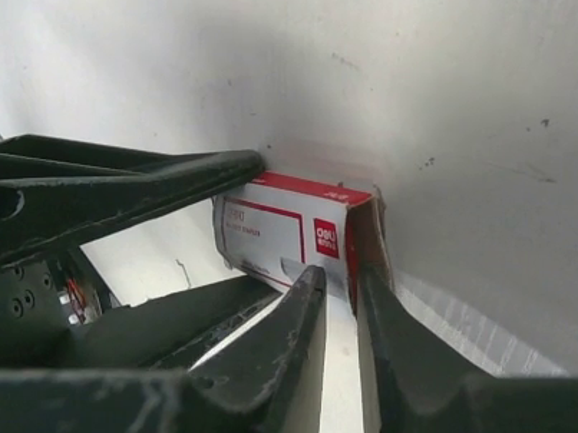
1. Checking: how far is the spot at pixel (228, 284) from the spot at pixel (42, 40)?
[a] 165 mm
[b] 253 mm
b
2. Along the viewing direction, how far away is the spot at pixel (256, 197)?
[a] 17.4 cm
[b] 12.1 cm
a
